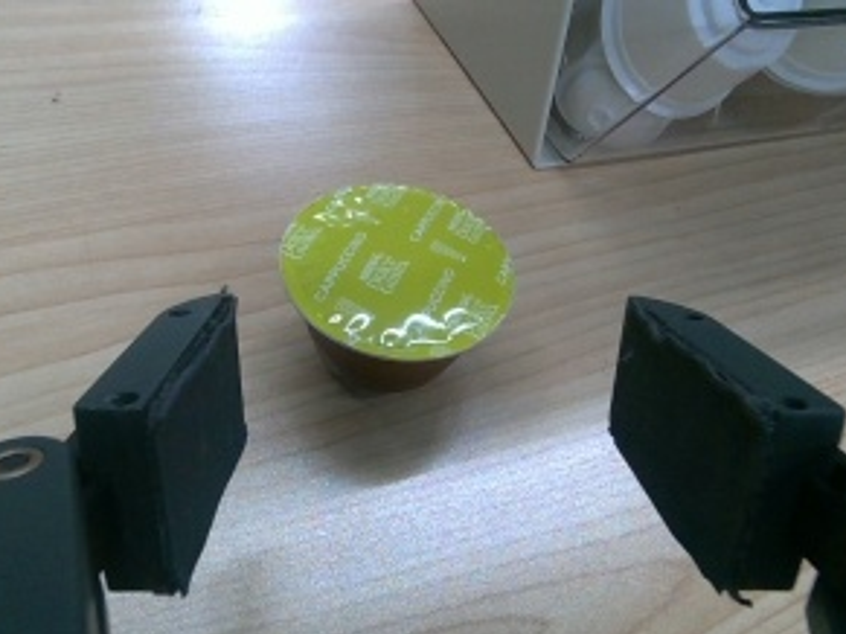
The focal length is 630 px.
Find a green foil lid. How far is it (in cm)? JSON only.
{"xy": [396, 286], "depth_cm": 13.7}
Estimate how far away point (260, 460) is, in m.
0.15
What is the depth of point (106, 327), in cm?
16.5
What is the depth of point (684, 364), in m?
0.09
